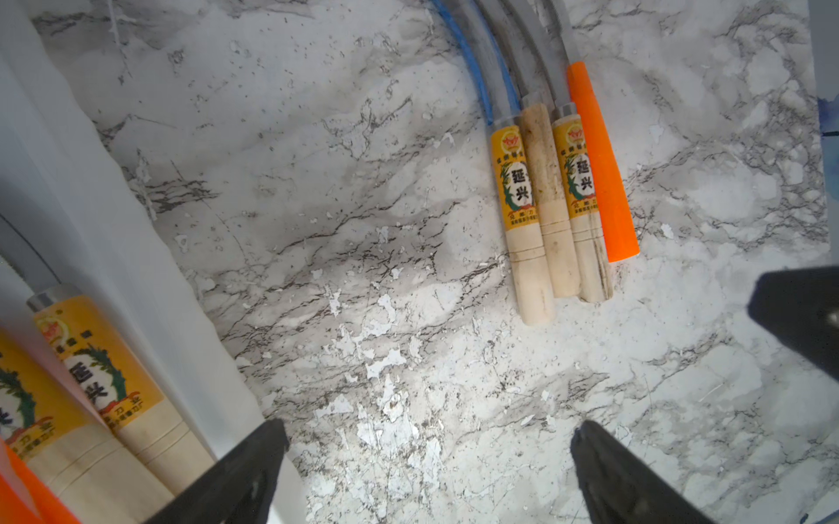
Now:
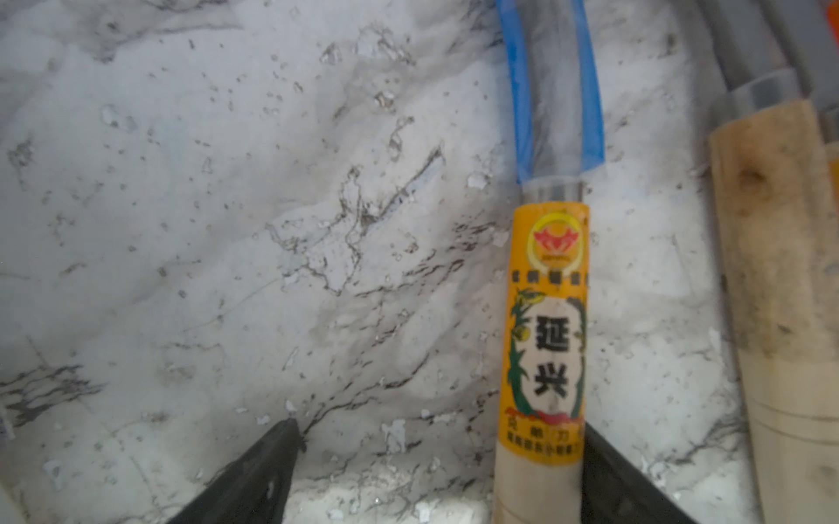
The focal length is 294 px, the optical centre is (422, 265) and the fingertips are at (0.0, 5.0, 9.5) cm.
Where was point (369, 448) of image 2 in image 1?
[369, 239]
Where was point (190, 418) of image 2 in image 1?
[271, 217]
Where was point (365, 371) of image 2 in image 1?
[369, 200]
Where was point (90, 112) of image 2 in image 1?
[223, 42]
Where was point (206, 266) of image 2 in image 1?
[286, 135]
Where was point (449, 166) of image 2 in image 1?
[414, 106]
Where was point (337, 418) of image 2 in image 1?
[353, 223]
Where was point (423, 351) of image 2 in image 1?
[398, 193]
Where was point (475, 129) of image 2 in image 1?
[427, 91]
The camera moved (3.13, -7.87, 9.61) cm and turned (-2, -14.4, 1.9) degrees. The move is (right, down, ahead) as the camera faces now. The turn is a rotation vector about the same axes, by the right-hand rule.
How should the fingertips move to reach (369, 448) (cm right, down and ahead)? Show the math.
In image 1: (369, 239)
Lens distortion: small
Corrected for the turn = (369, 239) rotated by (2, 14.4, -1.9) degrees = (442, 230)
Shift in y = 230 − 448 = -218 px
Pixels from centre = 230 − 265 = -35 px
Depth = (focal length × move down − pixels from centre × move ahead) ÷ shift = (294 × (-7.87) − (-35) × 9.61) ÷ (-218) = (-2313.78 − (-336.35)) ÷ (-218) = -1977.43 ÷ (-218) = 9.1 cm
Right of the camera ≈ -1.6 cm
Down from the camera ≈ 5.3 cm
Offset = (right, down, depth) − fingertips = (-1.6, 5.3, 9.1) − (0.0, 5.0, 9.5) = (-1.6, 0.3, -0.4) cm
If I closed now, would that point be between the fingertips? yes
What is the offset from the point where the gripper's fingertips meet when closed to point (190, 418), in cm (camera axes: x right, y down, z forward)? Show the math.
In image 1: (271, 217)
Lens distortion: small
Corrected for the turn = (271, 217) rotated by (2, 14.4, -1.9) degrees = (353, 215)
Shift in y = 215 − 418 = -203 px
Pixels from centre = 215 − 265 = -50 px
Depth = (focal length × move down − pixels from centre × move ahead) ÷ shift = (294 × (-7.87) − (-50) × 9.61) ÷ (-203) = (-2313.78 − (-480.5)) ÷ (-203) = -1833.28 ÷ (-203) = 9.0 cm
Right of the camera ≈ -7.1 cm
Down from the camera ≈ 4.4 cm
Offset = (right, down, depth) − fingertips = (-7.1, 4.4, 9.0) − (0.0, 5.0, 9.5) = (-7.1, -0.6, -0.5) cm
If I closed now, would that point be between the fingertips? no
